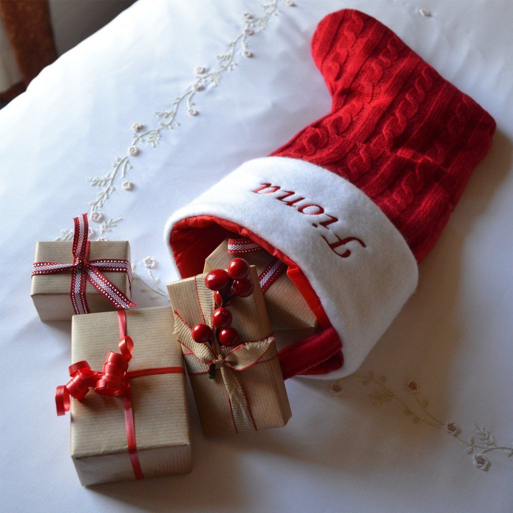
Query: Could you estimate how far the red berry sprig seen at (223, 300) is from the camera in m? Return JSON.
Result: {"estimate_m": 0.59}
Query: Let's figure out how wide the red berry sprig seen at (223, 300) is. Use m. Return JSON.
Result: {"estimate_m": 0.03}
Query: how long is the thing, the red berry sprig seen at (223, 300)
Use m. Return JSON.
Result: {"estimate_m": 0.09}
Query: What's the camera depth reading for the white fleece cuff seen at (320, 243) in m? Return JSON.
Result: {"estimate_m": 0.61}
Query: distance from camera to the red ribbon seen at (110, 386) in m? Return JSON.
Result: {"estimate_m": 0.57}
